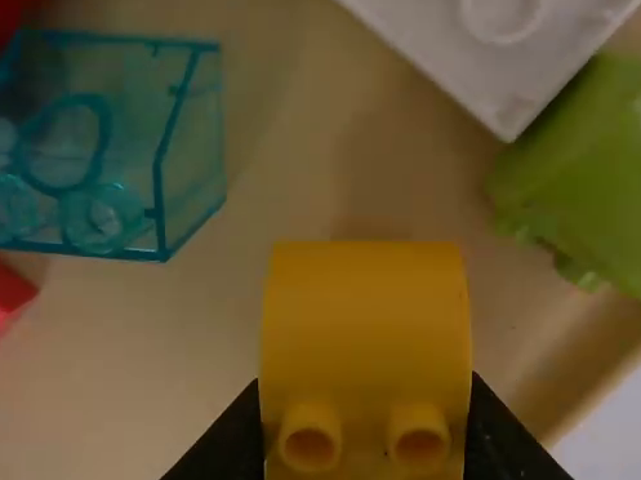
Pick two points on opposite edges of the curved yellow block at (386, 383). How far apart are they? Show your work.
Physical span: about 3.2 cm
Edge pixels: (258, 383), (471, 383)
Span in pixels = 471 - 258 = 213 px
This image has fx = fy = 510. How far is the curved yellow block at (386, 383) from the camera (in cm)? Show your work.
Depth = focal length * physical span / span in pixels = 510 * 3.2 / 213 = 7.7 cm
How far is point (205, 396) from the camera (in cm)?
12.4
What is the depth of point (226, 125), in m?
0.10
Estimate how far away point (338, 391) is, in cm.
7.5
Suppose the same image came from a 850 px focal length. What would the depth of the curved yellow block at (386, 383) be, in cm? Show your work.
Depth = focal length * physical span / span in pixels = 850 * 3.2 / 213 = 12.8 cm
